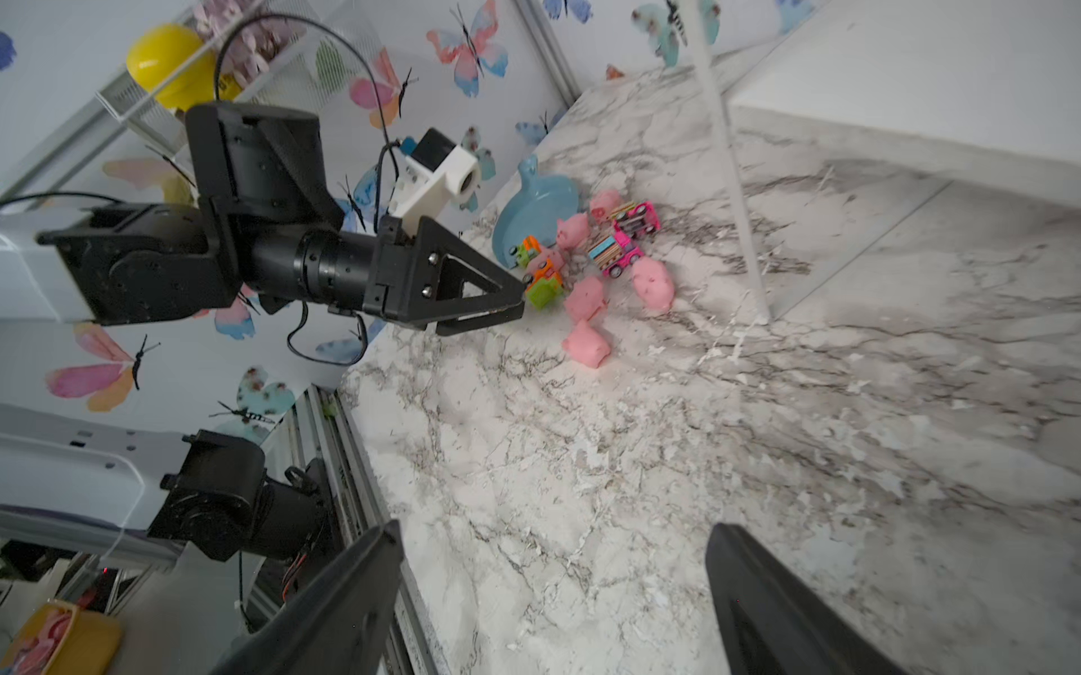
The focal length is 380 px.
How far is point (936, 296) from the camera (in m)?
0.233
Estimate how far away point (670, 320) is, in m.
0.332
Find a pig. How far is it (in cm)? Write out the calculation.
Location: (651, 279)
Edges: (640, 258), (665, 311)
Span in pixels = sqrt((665 - 640)**2 + (311 - 258)**2) = 59 px
Actual span ~ 5.0 cm
Depth = focal length * actual span / span in pixels = 380 * 5.0 / 59 = 32.2 cm
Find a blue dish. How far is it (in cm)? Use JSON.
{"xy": [546, 200], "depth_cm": 56.4}
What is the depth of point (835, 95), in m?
0.141
